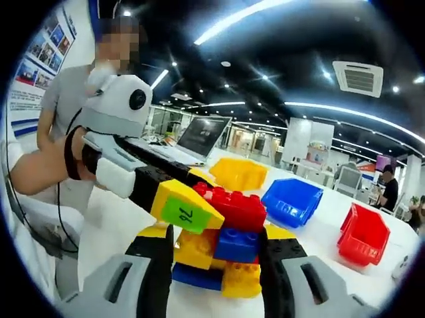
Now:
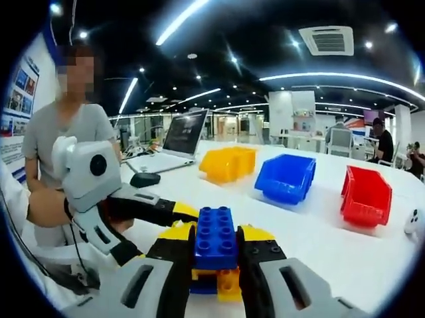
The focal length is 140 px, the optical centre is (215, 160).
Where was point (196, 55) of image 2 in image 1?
[229, 64]
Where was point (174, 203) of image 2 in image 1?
moved
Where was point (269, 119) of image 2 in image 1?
[285, 144]
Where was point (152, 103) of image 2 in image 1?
[176, 98]
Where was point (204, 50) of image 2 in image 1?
[238, 60]
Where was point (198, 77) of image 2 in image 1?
[226, 85]
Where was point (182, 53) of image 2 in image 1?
[216, 58]
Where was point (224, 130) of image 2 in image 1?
[238, 144]
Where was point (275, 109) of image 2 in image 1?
[292, 135]
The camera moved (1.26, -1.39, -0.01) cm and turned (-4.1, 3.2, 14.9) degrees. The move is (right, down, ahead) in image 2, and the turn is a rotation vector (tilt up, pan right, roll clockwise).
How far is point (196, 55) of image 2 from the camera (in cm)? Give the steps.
In image 1: (229, 64)
Lens distortion: too large to triangulate
Depth by eye ≈ 256.1 cm
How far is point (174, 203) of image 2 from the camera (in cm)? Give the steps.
In image 1: it moved, so can't triangulate
Depth by eye ≈ 15.5 cm
